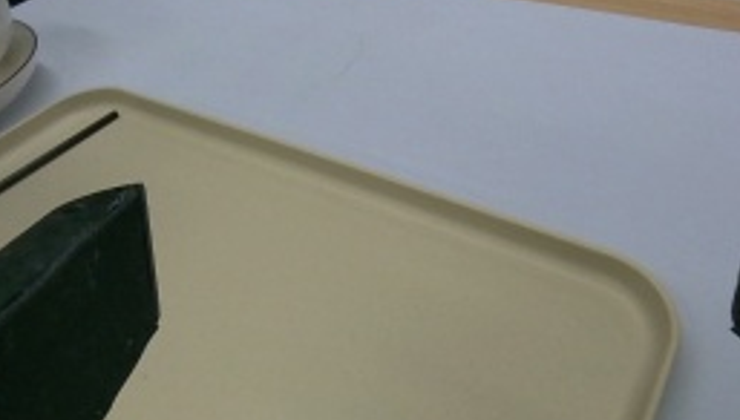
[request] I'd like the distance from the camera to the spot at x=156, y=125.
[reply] 0.378 meters
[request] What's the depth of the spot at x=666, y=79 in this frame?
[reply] 0.347 meters
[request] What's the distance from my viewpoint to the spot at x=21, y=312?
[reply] 0.064 meters
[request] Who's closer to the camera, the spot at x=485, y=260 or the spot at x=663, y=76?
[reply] the spot at x=485, y=260
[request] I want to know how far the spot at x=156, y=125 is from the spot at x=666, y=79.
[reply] 0.300 meters
